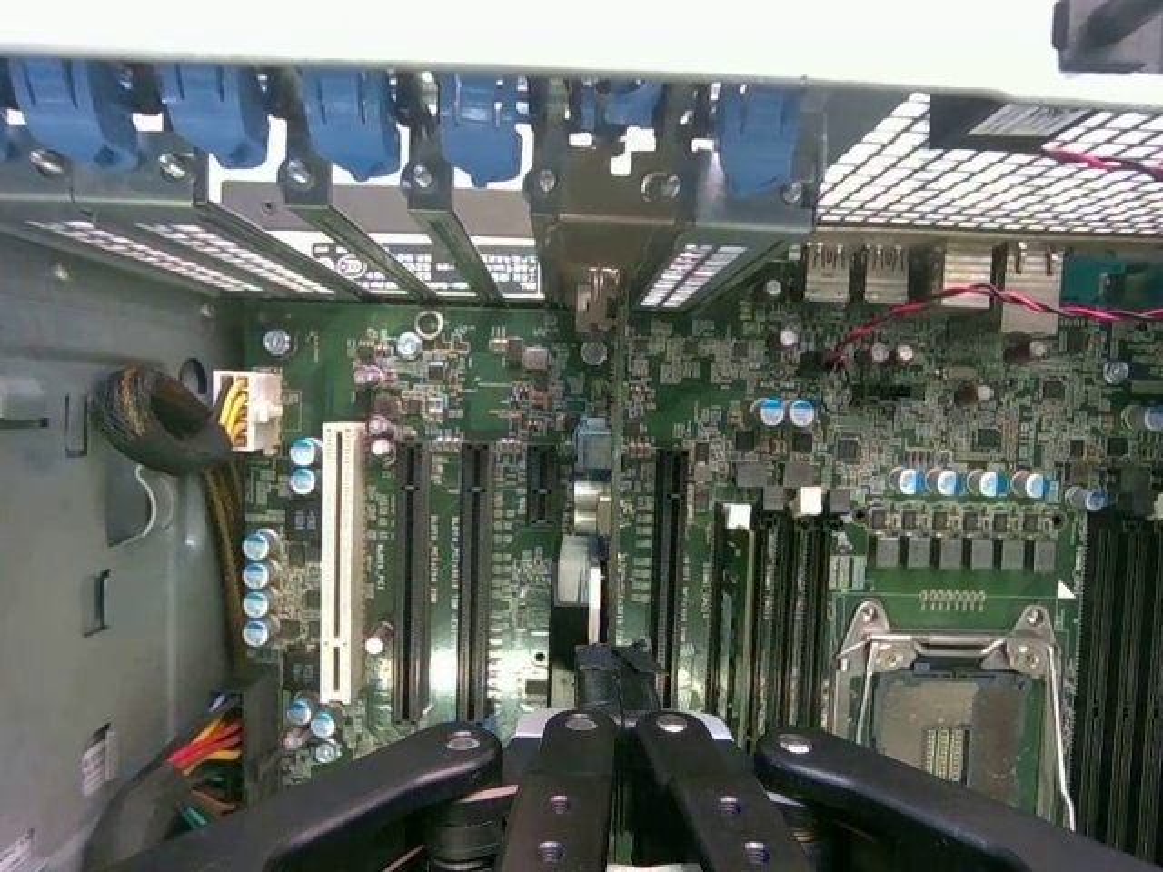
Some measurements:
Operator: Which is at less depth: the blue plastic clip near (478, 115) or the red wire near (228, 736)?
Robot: blue plastic clip
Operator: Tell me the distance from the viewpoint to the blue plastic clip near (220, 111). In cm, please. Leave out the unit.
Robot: 10.3
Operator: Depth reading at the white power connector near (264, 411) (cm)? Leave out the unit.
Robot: 20.7
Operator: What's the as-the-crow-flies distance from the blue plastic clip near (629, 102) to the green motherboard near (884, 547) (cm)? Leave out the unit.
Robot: 17.3
